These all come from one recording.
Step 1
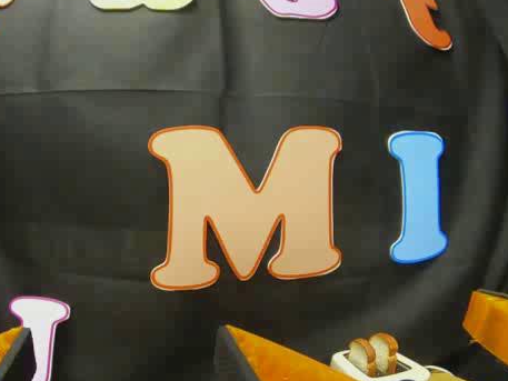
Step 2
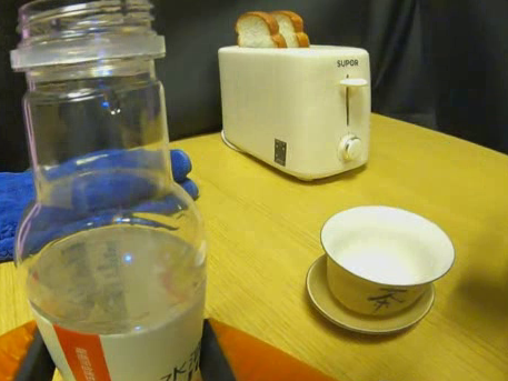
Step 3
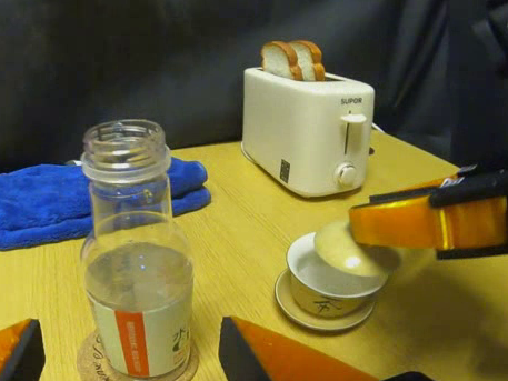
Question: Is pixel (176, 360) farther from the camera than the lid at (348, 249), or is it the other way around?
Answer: The lid at (348, 249)

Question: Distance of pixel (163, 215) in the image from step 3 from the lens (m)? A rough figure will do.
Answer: 0.16 m

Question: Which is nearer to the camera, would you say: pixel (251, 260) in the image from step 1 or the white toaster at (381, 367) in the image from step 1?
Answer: The white toaster at (381, 367) in the image from step 1

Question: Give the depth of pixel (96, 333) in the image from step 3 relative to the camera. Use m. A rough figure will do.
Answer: 0.24 m

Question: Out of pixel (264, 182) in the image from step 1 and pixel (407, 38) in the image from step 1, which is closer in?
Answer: Pixel (264, 182) in the image from step 1

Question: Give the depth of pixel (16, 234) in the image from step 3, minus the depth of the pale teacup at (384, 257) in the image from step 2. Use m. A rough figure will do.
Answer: 0.10 m

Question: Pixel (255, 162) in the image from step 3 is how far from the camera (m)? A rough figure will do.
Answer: 0.58 m

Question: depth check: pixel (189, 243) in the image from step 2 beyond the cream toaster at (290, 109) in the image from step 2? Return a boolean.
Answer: False

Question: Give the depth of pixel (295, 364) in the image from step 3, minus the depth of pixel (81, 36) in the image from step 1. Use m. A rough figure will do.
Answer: -0.45 m

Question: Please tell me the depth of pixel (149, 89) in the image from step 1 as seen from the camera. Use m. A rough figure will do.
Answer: 0.58 m

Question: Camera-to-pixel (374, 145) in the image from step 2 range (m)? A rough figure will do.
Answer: 0.55 m

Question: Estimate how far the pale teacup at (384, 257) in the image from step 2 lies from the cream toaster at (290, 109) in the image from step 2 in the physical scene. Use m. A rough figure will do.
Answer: 0.21 m

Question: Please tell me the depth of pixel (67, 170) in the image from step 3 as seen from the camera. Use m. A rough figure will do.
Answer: 0.47 m

